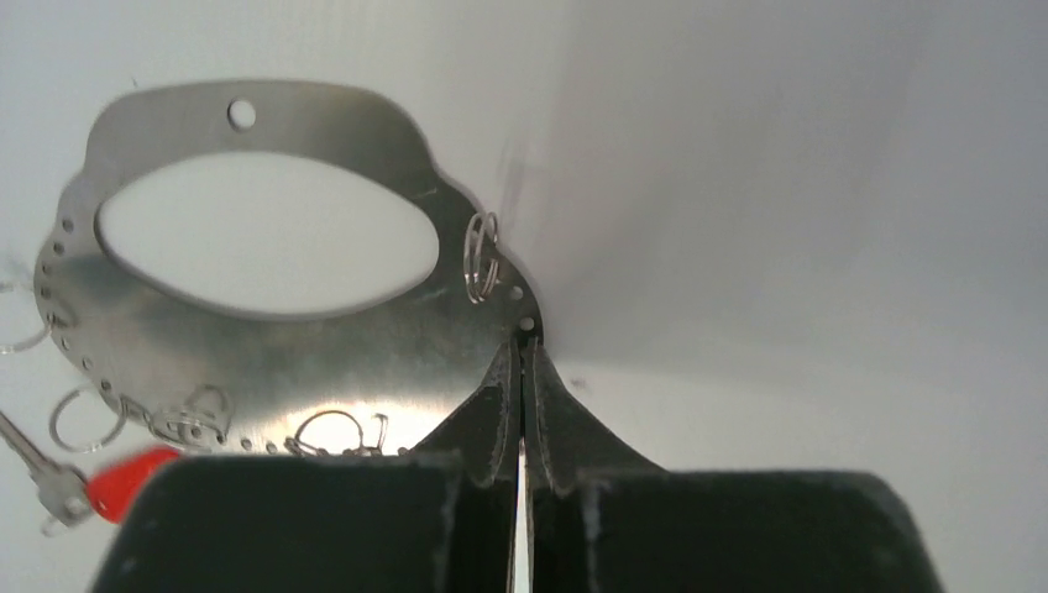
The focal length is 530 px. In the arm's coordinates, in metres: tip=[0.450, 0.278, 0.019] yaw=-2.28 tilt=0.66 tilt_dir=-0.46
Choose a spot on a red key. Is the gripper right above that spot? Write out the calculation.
Red key: pixel (114, 487)
Going straight down, the gripper lands at: (527, 349)
Gap right in the picture ~ -0.159 m
Gap up in the picture ~ -0.067 m
Picture right, in the arm's axes = (cos(yaw), sin(yaw)) = (cos(-2.28), sin(-2.28)) = (-0.651, -0.759)
Picture up, in the arm's axes = (-sin(yaw), cos(yaw)) = (0.759, -0.651)
Move = gap right * picture right + gap up * picture up = -0.159 * (-0.651, -0.759) + (-0.067) * (0.759, -0.651) = (0.053, 0.164) m
New position = tip + move = (0.450, 0.278) + (0.053, 0.164) = (0.503, 0.442) m
Length of the move = sqrt(0.053**2 + 0.164**2) = 0.172 m
Lined up (within 0.02 m)? 0.172 >= 0.02, so no
